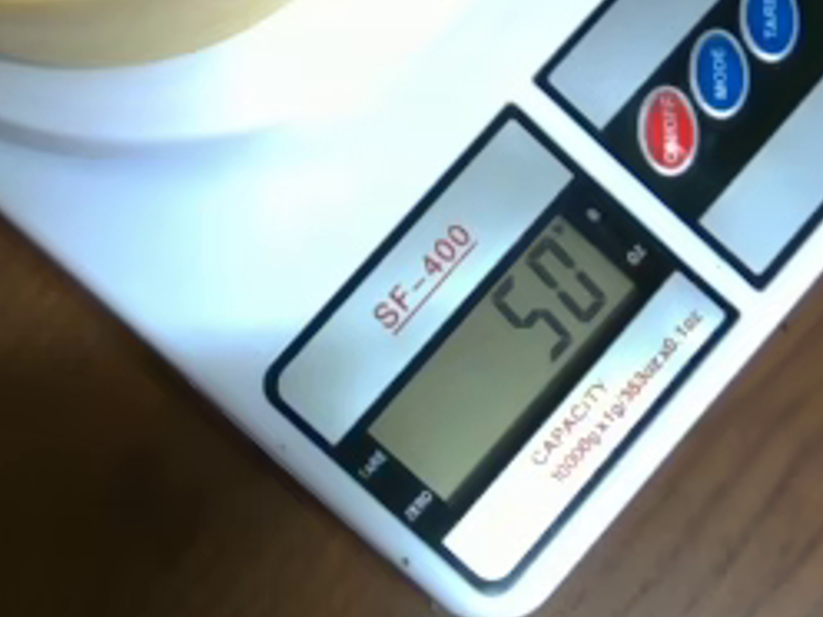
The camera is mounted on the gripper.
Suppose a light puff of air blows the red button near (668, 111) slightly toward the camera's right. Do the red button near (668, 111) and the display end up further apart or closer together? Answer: further apart
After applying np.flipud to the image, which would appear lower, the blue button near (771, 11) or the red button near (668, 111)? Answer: the blue button
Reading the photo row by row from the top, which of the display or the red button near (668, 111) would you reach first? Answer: the red button
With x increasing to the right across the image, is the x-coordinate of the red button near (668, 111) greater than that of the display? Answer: yes
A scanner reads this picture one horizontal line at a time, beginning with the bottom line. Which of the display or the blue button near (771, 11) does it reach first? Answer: the display
